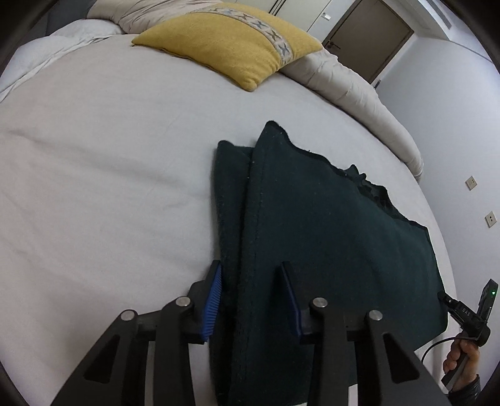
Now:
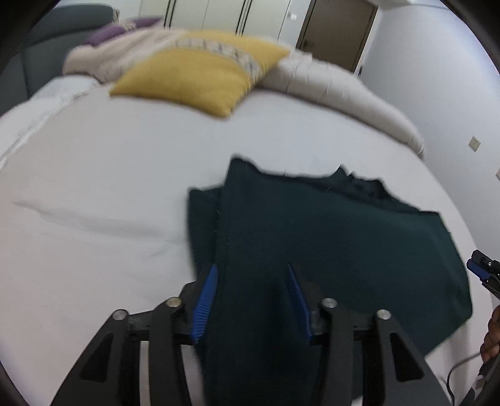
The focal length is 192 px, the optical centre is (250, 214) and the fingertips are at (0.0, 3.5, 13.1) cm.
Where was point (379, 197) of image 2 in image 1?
[381, 203]
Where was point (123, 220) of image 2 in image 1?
[138, 161]
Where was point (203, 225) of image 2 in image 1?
[234, 183]
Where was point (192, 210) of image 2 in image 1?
[223, 166]
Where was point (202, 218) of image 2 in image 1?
[234, 175]
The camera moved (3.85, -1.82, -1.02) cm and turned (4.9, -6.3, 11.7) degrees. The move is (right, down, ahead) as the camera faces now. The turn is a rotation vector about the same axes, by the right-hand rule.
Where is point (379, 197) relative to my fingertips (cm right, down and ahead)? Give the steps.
In image 1: (381, 203)
Lens distortion: too large to triangulate
Depth ≈ 25.6 cm
Right of the camera ≈ 20.8 cm
Down from the camera ≈ -2.8 cm
Offset = (right, down, depth) - fingertips = (20.8, -2.8, 25.6) - (0.0, 3.5, 13.1) = (20.8, -6.3, 12.5) cm
Would the fingertips close on that exact spot? no
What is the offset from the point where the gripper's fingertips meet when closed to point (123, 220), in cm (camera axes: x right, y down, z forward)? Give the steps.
In image 1: (138, 161)
Lens distortion: too large to triangulate
Depth ≈ 15.3 cm
Right of the camera ≈ -12.1 cm
Down from the camera ≈ 0.5 cm
Offset = (right, down, depth) - fingertips = (-12.1, 0.5, 15.3) - (0.0, 3.5, 13.1) = (-12.1, -3.0, 2.2) cm
Would the fingertips close on that exact spot? no
